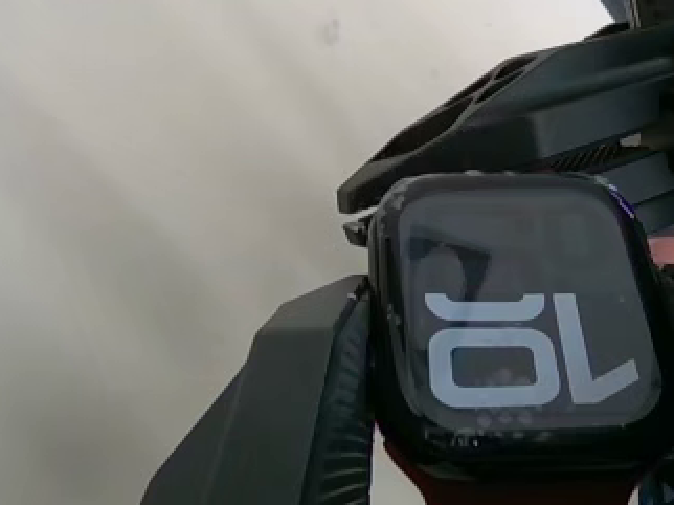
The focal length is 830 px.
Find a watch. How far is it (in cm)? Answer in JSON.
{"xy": [526, 384], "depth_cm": 8.6}
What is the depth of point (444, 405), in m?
0.08
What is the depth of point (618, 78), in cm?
12.1
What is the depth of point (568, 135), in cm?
11.4
